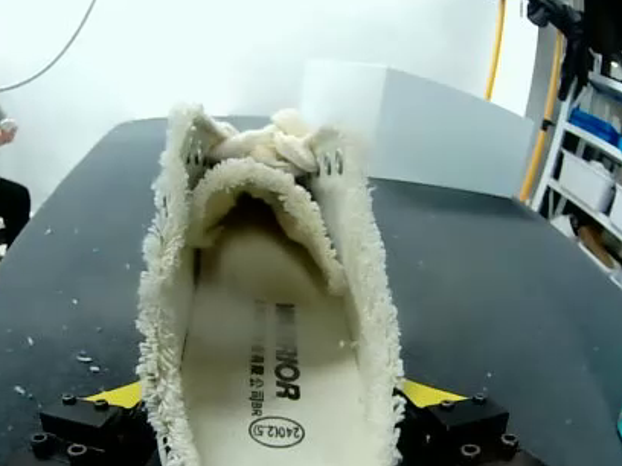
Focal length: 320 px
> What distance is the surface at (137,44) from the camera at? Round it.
about 1.16 m
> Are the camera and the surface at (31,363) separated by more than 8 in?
no
